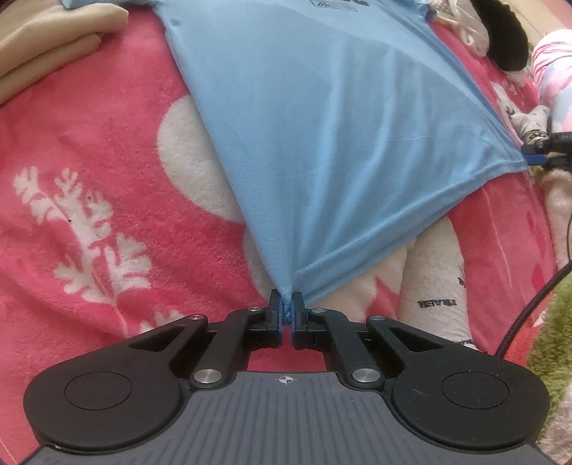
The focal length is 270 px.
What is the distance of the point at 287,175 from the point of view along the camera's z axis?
15.8 centimetres

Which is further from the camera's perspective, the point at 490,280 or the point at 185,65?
the point at 490,280

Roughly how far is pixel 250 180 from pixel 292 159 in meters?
0.030

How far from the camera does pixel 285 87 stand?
180mm

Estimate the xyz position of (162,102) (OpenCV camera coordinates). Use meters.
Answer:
(-0.091, -0.094, 0.159)

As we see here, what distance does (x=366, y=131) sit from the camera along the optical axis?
196 mm

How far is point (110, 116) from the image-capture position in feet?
0.475

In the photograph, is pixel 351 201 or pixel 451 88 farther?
pixel 451 88

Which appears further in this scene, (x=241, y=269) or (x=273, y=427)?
(x=241, y=269)

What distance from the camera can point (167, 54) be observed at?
17.1 cm

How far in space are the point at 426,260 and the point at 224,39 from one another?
0.876ft

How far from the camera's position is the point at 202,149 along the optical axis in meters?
0.158

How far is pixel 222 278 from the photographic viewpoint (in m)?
0.143

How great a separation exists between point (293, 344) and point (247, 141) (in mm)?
120

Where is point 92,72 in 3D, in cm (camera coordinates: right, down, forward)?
(-16.8, -13.6, 14.7)

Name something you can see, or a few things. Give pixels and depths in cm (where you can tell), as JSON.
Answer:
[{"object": "beige folded cloth", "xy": [54, 47]}, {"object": "pink flowered blanket", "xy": [89, 172], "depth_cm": 13.2}, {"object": "light-blue T-shirt", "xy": [322, 136], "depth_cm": 17.2}]

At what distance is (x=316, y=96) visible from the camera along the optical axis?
18.8cm

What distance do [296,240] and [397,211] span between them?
8.9cm
